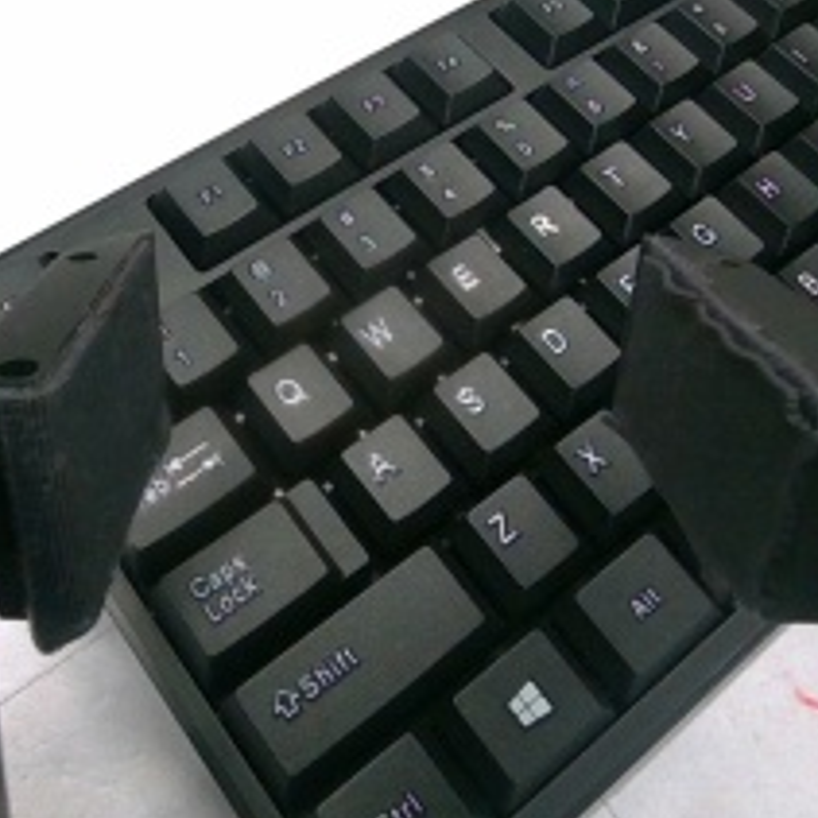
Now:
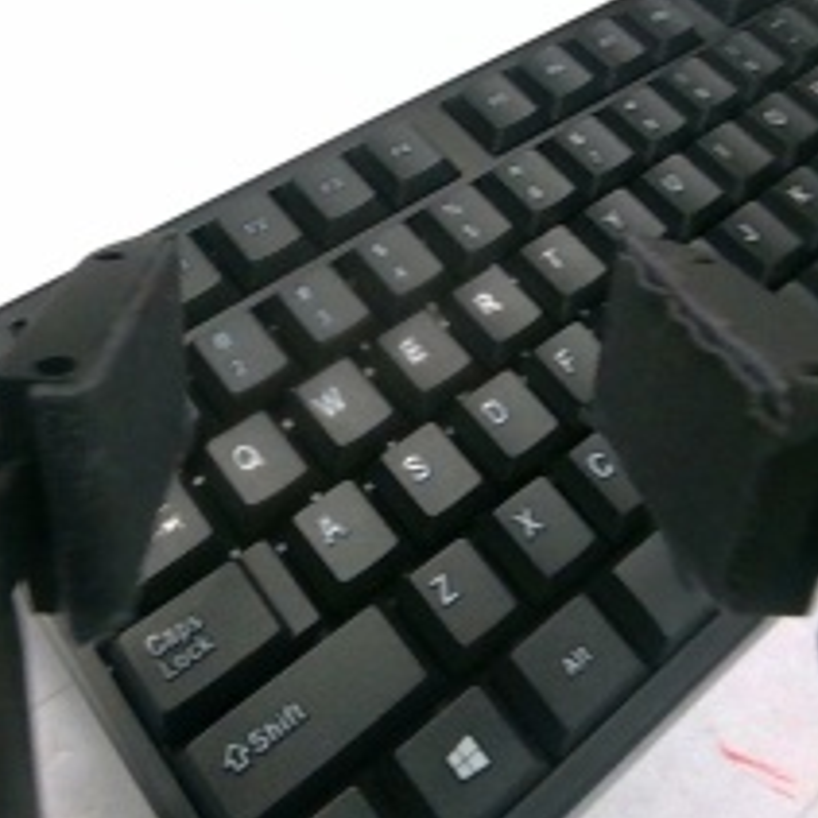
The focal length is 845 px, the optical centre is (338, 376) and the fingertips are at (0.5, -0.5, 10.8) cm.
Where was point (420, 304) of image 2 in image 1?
[471, 228]
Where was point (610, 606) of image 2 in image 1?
[680, 546]
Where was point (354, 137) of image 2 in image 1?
[397, 51]
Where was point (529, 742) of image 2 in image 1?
[594, 688]
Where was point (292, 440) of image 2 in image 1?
[337, 373]
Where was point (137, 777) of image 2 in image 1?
[183, 722]
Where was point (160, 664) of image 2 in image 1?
[205, 607]
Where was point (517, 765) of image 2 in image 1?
[582, 711]
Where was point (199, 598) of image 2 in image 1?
[243, 540]
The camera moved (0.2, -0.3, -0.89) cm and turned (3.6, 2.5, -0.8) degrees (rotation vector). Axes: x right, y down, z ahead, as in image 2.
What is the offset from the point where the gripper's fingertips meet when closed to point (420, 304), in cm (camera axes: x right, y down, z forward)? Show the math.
Same point in image 1: (471, 228)
Lens distortion: small
Without the rotation = (471, 228) rotated by (-3.6, -2.5, 0.8) degrees = (434, 284)
Shift in y = 284 - 304 = -20 px
Pixels from centre = 284 - 376 = -92 px
Depth = (focal length * move down - pixels from centre * move ahead) / shift = (845 * (-0.3) - (-92) * (-0.89)) / (-20) = (-253.5 - 81.88) / (-20) = -335.38 / (-20) = 16.8 cm
Right of the camera = (x - centre x) * depth / focal length = (420 - 338) * 16.8 / 845 = 1.6 cm
Down from the camera = (y - centre y) * depth / focal length = (304 - 376) * 16.8 / 845 = -1.4 cm
From the fingertips = (right, down, depth) - fingertips = (1.6, -1.4, 16.8) - (0.5, -0.5, 10.8) = (1.1, -0.9, 6.0) cm
Would the fingertips close on that exact spot? no
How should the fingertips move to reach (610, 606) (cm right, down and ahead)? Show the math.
Same point in image 1: (680, 546)
Lens distortion: small
Without the rotation = (680, 546) rotated by (-3.6, -2.5, 0.8) degrees = (640, 603)
Shift in x = 640 - 610 = 30 px
Pixels from centre = 640 - 338 = 302 px
Depth = (focal length * move right - pixels from centre * move ahead) / shift = (845 * 0.2 - 302 * (-0.89)) / 30 = (169 - (-268.78)) / 30 = 437.78 / 30 = 14.6 cm
Right of the camera = (x - centre x) * depth / focal length = (610 - 338) * 14.6 / 845 = 4.7 cm
Down from the camera = (y - centre y) * depth / focal length = (606 - 376) * 14.6 / 845 = 4.0 cm
From the fingertips = (right, down, depth) - fingertips = (4.7, 4.0, 14.6) - (0.5, -0.5, 10.8) = (4.2, 4.5, 3.8) cm
Would the fingertips close on that exact spot? no
